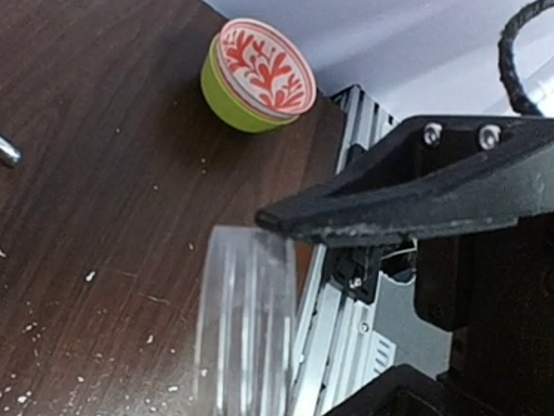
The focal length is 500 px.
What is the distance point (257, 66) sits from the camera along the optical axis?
0.52 meters

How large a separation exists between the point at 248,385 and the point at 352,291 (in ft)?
1.41

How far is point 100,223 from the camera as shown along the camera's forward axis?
1.206 ft

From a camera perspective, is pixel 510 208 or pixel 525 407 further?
pixel 525 407

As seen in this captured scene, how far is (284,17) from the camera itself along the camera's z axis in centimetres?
62.9

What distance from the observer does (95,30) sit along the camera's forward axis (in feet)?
1.44

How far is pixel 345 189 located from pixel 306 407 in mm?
349

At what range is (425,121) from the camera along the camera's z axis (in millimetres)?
140

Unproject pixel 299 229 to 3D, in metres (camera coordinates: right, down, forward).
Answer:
(0.004, 0.004, 0.097)

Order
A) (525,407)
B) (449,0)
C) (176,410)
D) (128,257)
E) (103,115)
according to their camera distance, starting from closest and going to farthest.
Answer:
(525,407) < (176,410) < (128,257) < (103,115) < (449,0)

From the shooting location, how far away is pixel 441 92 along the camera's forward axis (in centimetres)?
66.3

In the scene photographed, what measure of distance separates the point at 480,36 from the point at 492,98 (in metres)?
0.10

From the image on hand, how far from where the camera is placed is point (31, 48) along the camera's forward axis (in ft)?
1.26

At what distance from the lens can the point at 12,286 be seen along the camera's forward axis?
305mm

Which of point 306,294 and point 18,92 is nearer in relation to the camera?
point 18,92

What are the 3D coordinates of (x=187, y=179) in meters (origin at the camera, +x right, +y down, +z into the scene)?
(-0.079, -0.026, 0.438)

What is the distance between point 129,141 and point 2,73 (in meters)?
0.13

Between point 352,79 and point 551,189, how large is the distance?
23.86 inches

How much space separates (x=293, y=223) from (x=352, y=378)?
406 mm

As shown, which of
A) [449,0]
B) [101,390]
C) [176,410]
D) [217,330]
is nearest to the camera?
[217,330]

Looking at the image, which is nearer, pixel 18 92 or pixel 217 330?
pixel 217 330

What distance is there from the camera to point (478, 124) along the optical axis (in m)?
0.12

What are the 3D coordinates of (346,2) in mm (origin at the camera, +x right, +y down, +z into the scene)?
(92, -259, 594)
